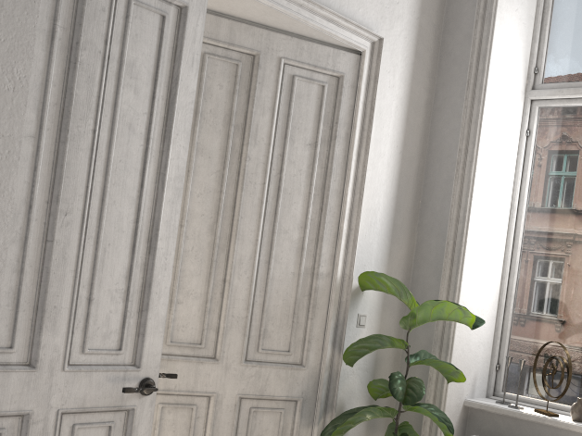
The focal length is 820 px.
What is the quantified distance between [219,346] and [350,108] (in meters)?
1.47

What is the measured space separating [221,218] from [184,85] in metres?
0.80

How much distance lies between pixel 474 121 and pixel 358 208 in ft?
3.04

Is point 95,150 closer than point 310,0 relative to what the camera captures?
Yes

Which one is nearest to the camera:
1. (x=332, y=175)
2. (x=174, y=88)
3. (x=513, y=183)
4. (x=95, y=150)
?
(x=95, y=150)

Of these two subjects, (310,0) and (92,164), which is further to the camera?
(310,0)

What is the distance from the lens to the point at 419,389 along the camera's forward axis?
4.13 meters

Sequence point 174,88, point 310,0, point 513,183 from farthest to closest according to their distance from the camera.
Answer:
point 513,183 → point 310,0 → point 174,88

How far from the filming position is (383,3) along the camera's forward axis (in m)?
4.66

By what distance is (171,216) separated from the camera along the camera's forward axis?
3703 millimetres

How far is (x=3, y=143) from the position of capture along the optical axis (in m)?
3.12

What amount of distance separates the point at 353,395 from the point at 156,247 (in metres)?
1.64

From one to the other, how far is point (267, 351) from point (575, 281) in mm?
1901

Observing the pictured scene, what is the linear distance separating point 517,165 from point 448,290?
0.97 m

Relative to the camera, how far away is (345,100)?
4523mm

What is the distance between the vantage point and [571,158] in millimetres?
4920

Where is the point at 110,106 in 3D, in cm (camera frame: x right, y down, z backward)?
(-74, -45, -348)

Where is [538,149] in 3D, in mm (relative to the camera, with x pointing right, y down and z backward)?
(1549, -430, -5080)

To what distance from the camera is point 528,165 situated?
5.09 meters

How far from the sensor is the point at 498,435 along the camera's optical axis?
186 inches

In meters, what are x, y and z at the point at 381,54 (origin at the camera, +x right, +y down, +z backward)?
(0.50, -0.90, -4.60)

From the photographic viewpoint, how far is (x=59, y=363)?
333cm

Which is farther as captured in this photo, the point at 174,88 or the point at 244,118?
the point at 244,118
